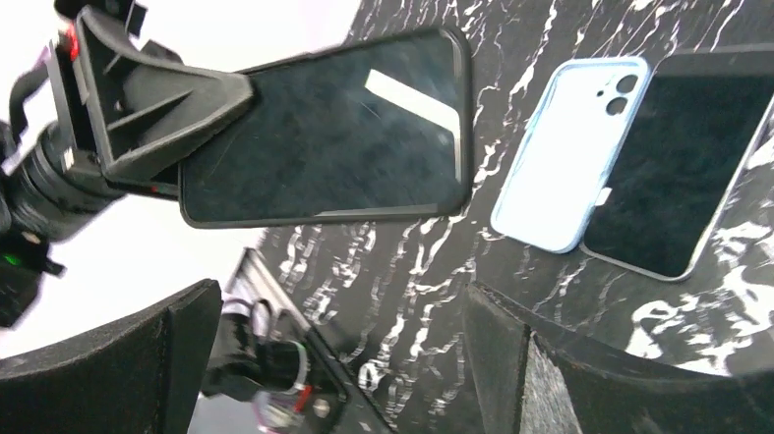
Q: What distance is the light blue phone case at (567, 157) from the robot's fingertips?
A. 0.142 metres
B. 0.262 metres
C. 0.077 metres
A: B
Q: What distance is the bare dark phone at (678, 162) from the robot's fingertips?
A. 0.161 metres
B. 0.254 metres
A: B
Q: What distance is the black phone at (327, 128) from the robot's fingertips?
A. 0.145 metres
B. 0.035 metres
C. 0.017 metres
D. 0.071 metres
A: D
